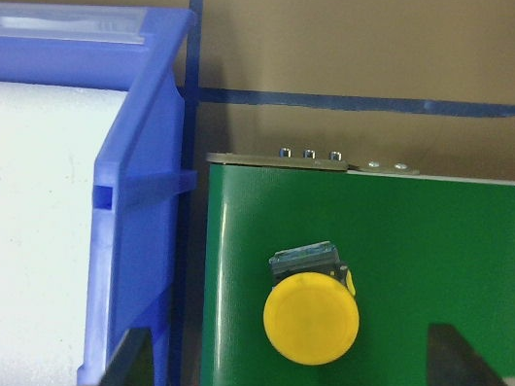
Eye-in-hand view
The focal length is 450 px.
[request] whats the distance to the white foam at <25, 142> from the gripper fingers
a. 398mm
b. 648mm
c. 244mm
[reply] c
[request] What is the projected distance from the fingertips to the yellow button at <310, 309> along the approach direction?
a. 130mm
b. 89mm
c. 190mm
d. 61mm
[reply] d
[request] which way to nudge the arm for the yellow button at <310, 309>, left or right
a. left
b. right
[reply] b
